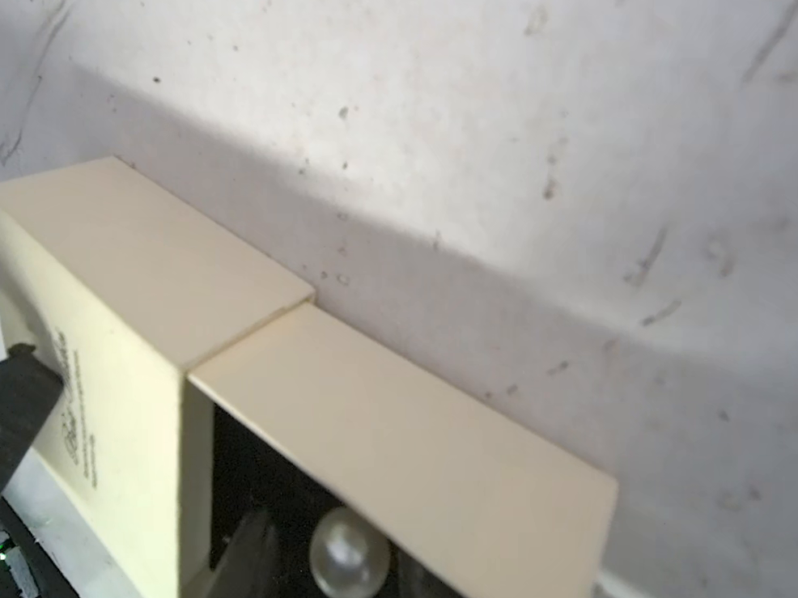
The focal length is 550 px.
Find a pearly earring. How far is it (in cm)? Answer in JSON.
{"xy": [349, 566], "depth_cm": 8.7}
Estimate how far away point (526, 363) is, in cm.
9.1
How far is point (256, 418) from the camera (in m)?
0.088
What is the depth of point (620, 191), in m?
0.073
